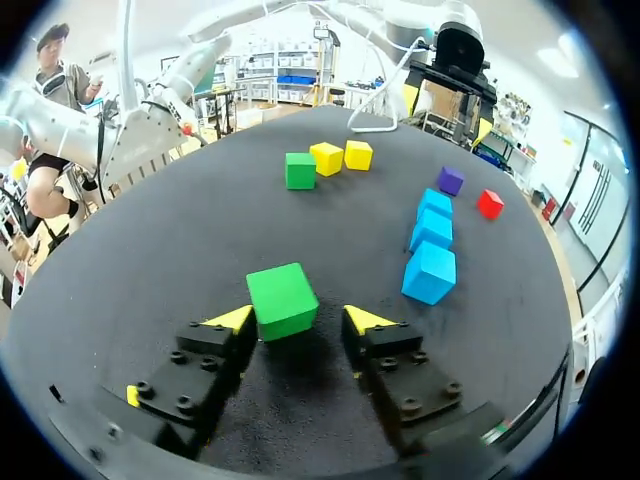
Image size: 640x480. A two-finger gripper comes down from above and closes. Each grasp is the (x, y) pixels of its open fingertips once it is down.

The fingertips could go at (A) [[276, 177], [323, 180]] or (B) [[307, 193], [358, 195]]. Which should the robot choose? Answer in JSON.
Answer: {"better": "A", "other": "misses"}

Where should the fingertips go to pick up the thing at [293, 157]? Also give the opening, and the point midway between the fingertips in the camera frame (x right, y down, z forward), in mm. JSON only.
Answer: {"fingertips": [[275, 177], [323, 177]], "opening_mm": 52, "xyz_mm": [-7, -60, 226]}

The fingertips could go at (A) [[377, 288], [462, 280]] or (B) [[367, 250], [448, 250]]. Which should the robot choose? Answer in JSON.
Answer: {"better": "A", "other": "slips"}

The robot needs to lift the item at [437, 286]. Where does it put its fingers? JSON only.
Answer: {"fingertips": [[394, 267], [451, 290]]}

